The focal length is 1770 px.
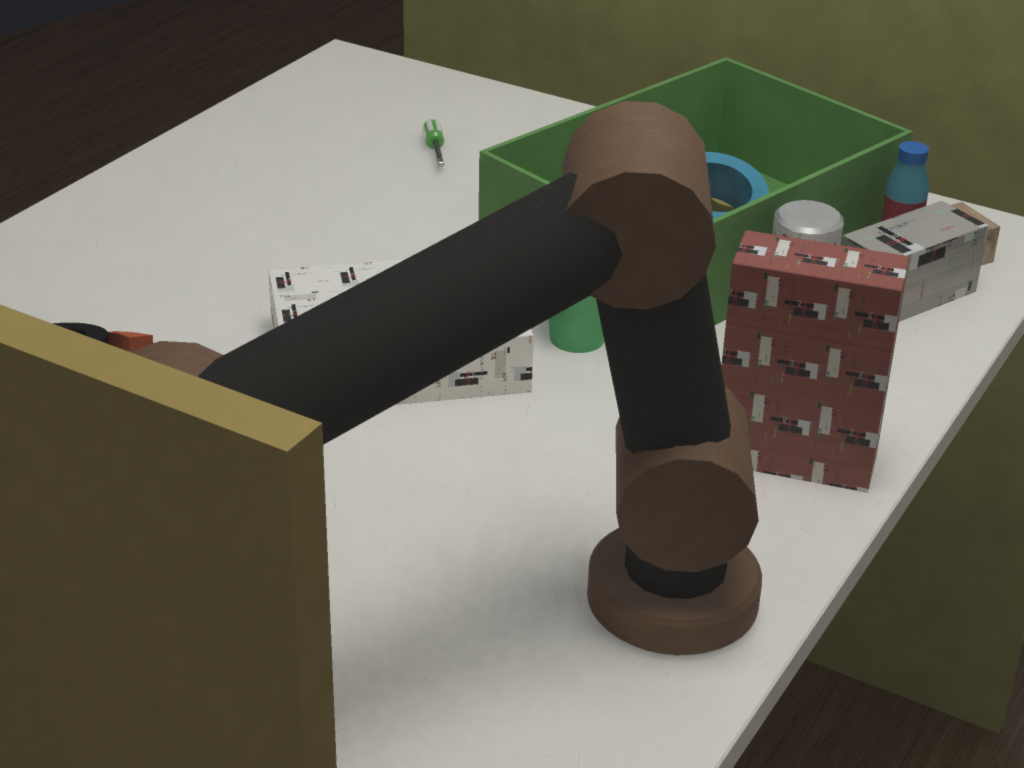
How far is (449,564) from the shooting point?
143.0cm

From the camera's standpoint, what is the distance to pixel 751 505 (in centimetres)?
127.5

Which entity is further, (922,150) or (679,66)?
(679,66)

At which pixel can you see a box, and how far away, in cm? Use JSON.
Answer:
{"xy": [812, 354], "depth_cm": 146.9}

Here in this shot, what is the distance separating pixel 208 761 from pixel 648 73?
1762 millimetres

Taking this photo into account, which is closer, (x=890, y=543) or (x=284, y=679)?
(x=284, y=679)

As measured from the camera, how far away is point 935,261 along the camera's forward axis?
5.760 feet

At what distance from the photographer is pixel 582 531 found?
57.91 inches

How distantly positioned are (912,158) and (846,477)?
42.7 centimetres

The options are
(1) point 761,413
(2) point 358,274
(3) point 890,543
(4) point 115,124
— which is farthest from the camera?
(4) point 115,124

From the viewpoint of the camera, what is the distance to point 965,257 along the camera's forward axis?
1.783 meters

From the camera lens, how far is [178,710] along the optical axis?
694 millimetres

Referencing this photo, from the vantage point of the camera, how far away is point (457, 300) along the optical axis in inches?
44.06

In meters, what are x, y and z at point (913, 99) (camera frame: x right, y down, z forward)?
(0.491, -0.348, 2.168)

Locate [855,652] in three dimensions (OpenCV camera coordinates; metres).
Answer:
(0.509, 0.398, 2.626)

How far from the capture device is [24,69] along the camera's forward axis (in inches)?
176.14

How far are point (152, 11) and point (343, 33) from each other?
1.786 ft

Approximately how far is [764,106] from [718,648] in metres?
0.839
